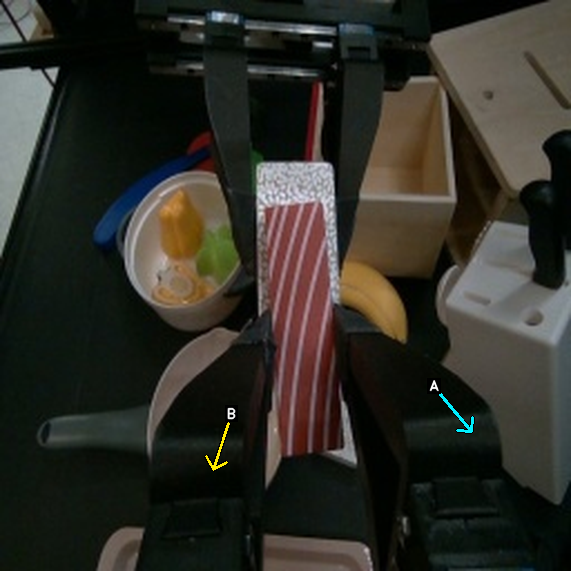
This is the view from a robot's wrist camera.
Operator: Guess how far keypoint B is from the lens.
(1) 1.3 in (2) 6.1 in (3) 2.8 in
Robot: 3
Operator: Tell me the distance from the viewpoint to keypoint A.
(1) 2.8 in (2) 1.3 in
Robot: 1
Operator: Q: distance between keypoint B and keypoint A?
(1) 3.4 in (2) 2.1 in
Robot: 2
